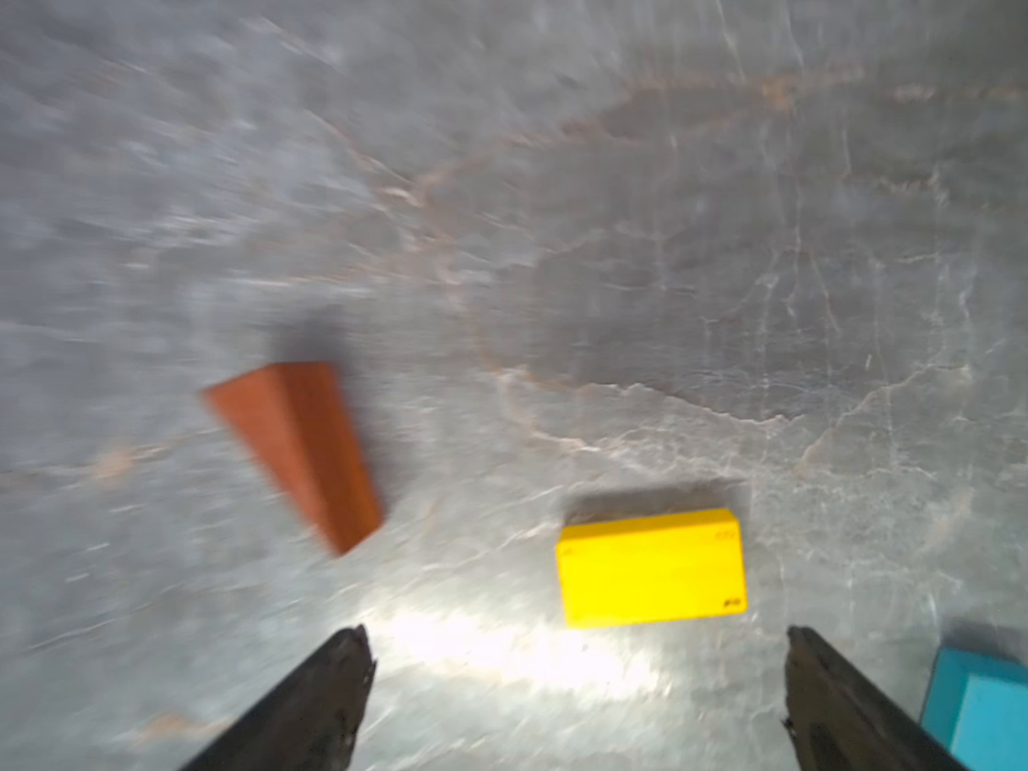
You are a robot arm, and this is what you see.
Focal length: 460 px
Query: Tell me the width of the orange-brown wedge in the real world. Give it in meters. No need to be exact.
Result: 0.03m
Query: How long is the orange-brown wedge in reality in meters? No need to be exact.
Result: 0.06m
Query: How much distance separates the camera from the orange-brown wedge in meters? No need to be exact.
Result: 0.14m
Query: Estimate, in the real 3D scene, the distance from the orange-brown wedge near (301, 447) to the yellow brick near (651, 565). Give it in meters. No need to be exact.
Result: 0.12m
